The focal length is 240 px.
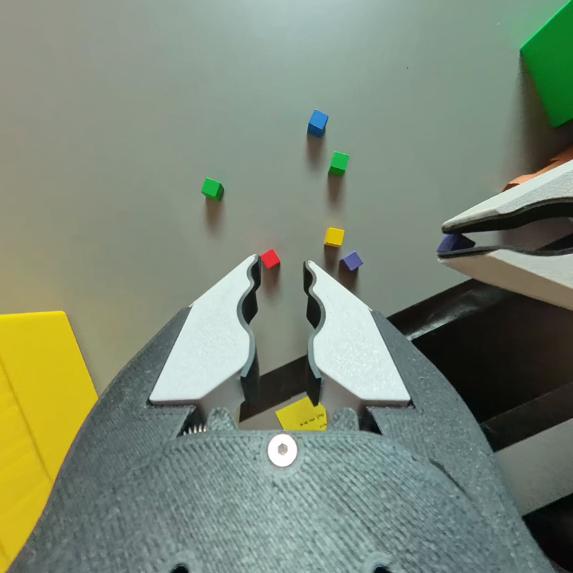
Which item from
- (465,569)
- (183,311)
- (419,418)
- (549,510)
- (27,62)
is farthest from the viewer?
(549,510)

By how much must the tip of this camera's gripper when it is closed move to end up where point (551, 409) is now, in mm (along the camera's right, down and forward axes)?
(196, 105, 25)

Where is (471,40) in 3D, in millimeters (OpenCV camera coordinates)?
(127, -169, 165)

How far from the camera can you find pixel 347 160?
0.158m

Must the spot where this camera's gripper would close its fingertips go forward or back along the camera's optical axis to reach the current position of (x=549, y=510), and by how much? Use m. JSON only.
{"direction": "forward", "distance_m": 0.032}

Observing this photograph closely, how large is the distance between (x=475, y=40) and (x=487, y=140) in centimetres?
6.7

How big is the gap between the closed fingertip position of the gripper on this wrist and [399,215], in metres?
0.090

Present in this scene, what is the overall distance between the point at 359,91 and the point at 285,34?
63 mm

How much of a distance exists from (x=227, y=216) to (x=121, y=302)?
0.096 meters

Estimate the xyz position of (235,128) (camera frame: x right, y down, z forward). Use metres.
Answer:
(-0.035, -0.109, 0.166)

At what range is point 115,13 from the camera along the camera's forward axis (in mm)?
160

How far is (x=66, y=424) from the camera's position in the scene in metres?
0.140

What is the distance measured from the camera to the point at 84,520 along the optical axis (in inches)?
1.63

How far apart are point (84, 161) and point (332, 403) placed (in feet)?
0.706

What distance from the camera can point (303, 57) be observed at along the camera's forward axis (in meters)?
0.164

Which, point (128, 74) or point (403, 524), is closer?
point (403, 524)

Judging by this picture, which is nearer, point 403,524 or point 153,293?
point 403,524

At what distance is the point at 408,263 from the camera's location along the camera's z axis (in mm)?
172

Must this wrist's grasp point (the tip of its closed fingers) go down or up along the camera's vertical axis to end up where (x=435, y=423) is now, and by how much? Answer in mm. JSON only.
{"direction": "down", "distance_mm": 48}

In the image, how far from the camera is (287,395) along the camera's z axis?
17.5 centimetres

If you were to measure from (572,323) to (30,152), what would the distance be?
1.314 feet

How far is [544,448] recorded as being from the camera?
7.04 inches

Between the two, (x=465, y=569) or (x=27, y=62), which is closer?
(x=465, y=569)

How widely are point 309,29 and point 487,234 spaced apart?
18.8cm

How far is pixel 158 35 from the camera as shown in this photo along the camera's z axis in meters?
0.162

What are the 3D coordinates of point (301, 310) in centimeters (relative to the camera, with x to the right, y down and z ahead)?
(1.1, 1.7, 17.3)

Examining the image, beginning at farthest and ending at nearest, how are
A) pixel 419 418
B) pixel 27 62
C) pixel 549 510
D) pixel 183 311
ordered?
pixel 549 510 → pixel 27 62 → pixel 183 311 → pixel 419 418
